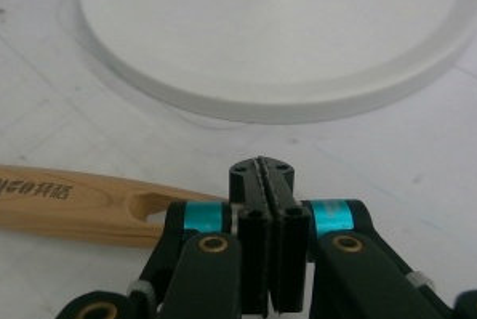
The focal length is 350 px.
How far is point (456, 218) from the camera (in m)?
0.117
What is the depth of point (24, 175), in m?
0.119
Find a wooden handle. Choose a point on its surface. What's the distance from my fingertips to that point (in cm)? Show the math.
Where the fingertips would meet: pixel (249, 196), depth ≈ 11.2 cm
Wooden handle: pixel (66, 204), depth ≈ 11.3 cm
Forward = object depth − fingertip depth = 11.3 − 11.2 = 0.1 cm
Right of the fingertips ≈ -5.9 cm
Down from the fingertips ≈ 0.3 cm
Straight-line distance = √(forward² + right² + down²) = √(0.1² + (-5.9)² + 0.3²) = 5.9 cm
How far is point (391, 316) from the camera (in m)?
0.051
